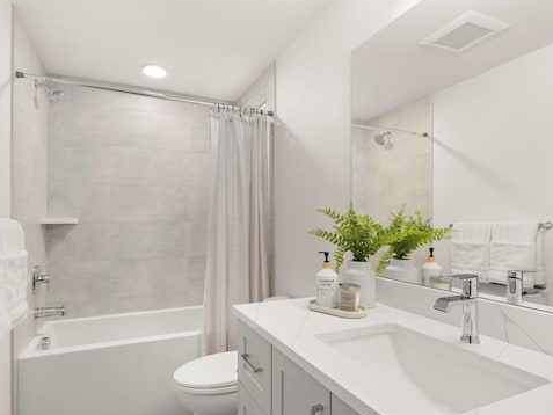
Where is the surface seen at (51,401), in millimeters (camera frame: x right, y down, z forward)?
(-1259, 1088, 1851)

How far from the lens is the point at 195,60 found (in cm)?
246

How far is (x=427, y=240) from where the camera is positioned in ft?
4.19

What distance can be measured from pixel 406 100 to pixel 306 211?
86 cm

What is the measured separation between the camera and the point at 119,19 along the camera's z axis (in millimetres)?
1962

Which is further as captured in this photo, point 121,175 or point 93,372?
point 121,175

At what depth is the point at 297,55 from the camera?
7.09 ft

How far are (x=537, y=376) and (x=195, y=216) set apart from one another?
2.67m

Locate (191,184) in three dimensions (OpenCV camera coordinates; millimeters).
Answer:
(-758, -197, 3062)

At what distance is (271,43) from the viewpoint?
7.36ft

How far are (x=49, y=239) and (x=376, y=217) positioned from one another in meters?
2.42

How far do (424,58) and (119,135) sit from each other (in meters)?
2.38

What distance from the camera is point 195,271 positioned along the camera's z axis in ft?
9.97

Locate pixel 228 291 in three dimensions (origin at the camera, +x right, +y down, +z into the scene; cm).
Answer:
(-31, 55, 222)

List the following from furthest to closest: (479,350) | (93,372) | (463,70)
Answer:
(93,372) → (463,70) → (479,350)

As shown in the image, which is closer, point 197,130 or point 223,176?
point 223,176

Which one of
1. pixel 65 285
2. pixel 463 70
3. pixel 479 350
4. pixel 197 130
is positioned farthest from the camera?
pixel 197 130

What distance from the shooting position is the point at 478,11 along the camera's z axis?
1.14 m

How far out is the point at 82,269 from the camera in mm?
2654

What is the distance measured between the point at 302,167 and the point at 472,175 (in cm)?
108

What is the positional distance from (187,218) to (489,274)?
2429 mm

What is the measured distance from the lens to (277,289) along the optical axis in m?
2.36

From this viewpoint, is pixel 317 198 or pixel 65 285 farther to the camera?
pixel 65 285
